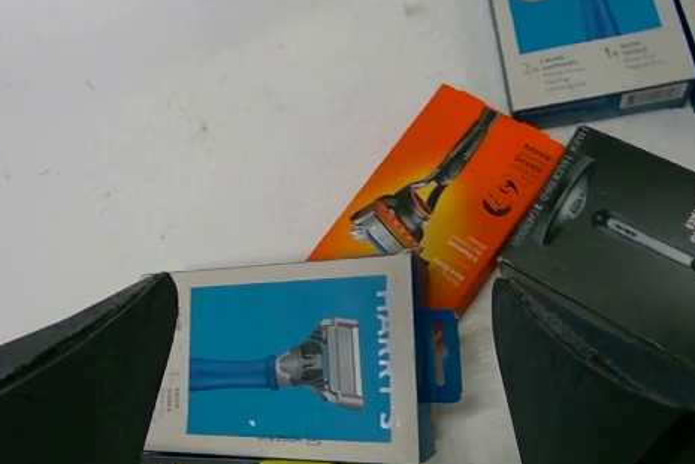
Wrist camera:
<question>In 'from the camera, the orange pack at (x=464, y=174) is on the ___ of the light blue pack at (x=592, y=45)', which option is correct, left or right?
A. left B. right</question>
<answer>A</answer>
<question>If this camera image were flipped horizontally twice, which side of the orange pack at (x=464, y=174) would the light blue pack at (x=592, y=45) be on: right or left?
A. left B. right</question>
<answer>B</answer>
